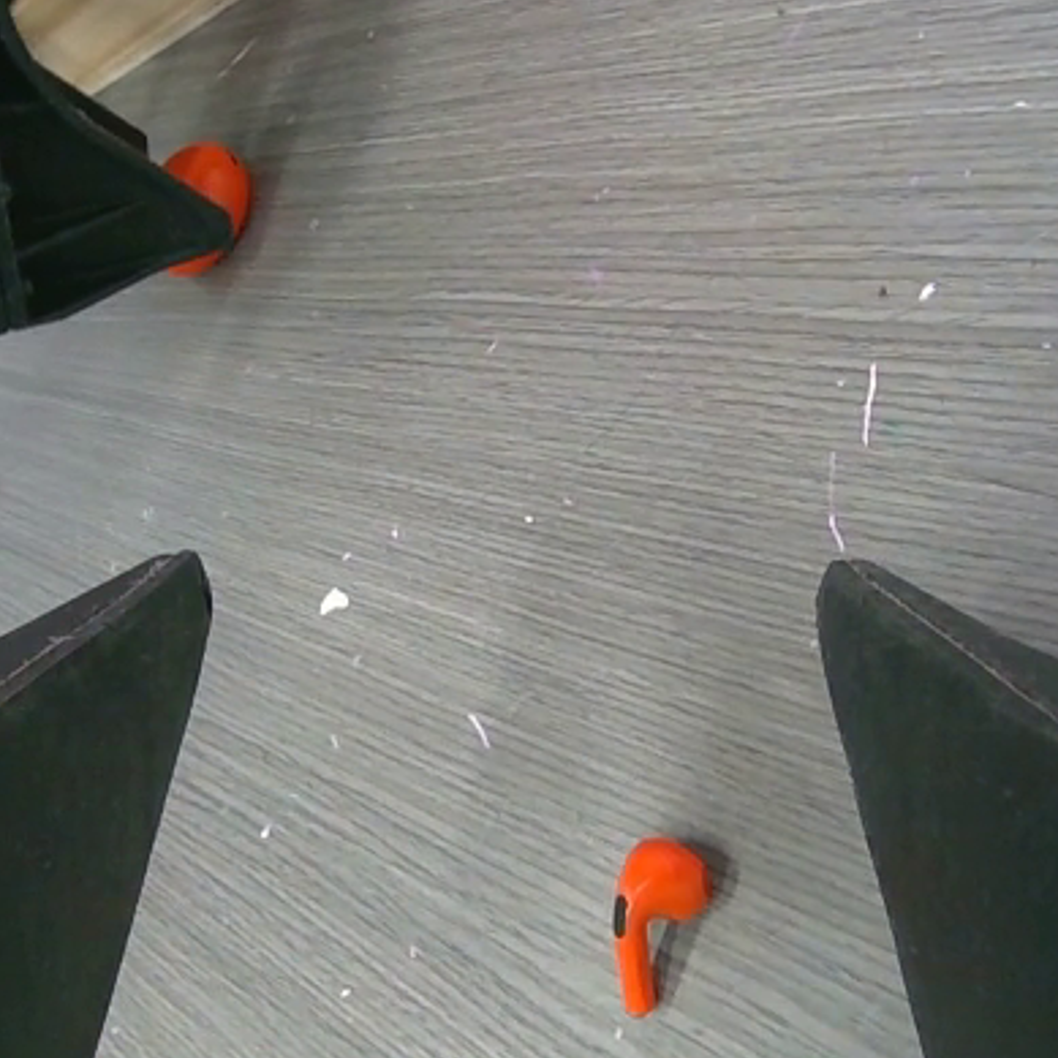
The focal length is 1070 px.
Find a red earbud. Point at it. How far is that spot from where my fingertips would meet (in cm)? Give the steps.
Where the fingertips would meet: at (508, 581), depth ≈ 14.9 cm
Red earbud: at (662, 882), depth ≈ 19.6 cm
Forward = object depth − fingertip depth = 19.6 − 14.9 = 4.7 cm
Right of the fingertips ≈ 2.8 cm
Down from the fingertips ≈ 6.1 cm
Total distance = √(forward² + right² + down²) = √(4.7² + 2.8² + 6.1²) = 8.2 cm
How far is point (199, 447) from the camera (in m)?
0.354
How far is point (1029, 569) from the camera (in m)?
0.183
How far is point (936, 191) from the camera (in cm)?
21.5
